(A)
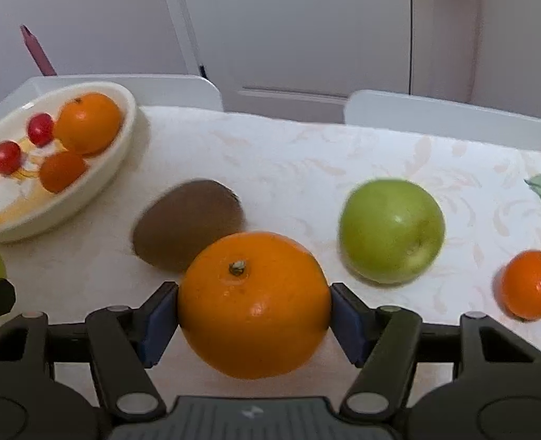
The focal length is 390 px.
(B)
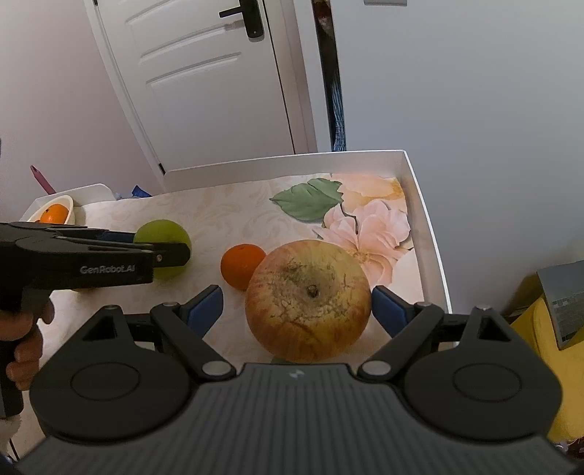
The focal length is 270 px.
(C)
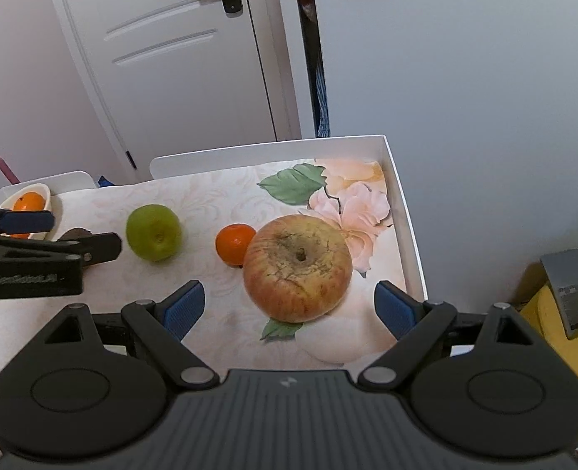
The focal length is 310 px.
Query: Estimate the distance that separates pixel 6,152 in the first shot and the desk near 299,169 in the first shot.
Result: distance from pixel 6,152 in the first shot to the desk near 299,169 in the first shot is roughly 26.5 cm
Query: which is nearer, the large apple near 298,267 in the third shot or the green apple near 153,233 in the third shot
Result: In the comparison between the large apple near 298,267 in the third shot and the green apple near 153,233 in the third shot, the closer to the camera is the large apple.
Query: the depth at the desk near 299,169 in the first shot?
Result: The distance between the lens and the desk near 299,169 in the first shot is 26.5 cm.
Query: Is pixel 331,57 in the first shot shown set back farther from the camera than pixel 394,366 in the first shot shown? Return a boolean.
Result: true
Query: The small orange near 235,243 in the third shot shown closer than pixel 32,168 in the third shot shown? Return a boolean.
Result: true
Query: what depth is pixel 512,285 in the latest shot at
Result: The distance between the lens and pixel 512,285 in the latest shot is 66.3 cm.
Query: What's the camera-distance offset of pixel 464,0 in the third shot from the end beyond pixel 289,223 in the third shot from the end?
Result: Pixel 464,0 in the third shot from the end is farther from the camera than pixel 289,223 in the third shot from the end by 60.2 cm.
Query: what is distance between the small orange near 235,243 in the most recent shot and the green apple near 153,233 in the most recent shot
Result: The real-world distance between the small orange near 235,243 in the most recent shot and the green apple near 153,233 in the most recent shot is approximately 7.4 cm.
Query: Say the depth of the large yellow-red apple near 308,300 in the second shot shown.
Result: The large yellow-red apple near 308,300 in the second shot shown appears at a camera distance of 13.0 cm.
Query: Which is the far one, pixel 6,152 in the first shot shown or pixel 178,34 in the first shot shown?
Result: Of pixel 6,152 in the first shot shown and pixel 178,34 in the first shot shown, the one farther from the camera is pixel 178,34 in the first shot shown.
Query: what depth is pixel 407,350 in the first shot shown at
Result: From where the picture was taken, pixel 407,350 in the first shot shown is about 7.6 cm away.
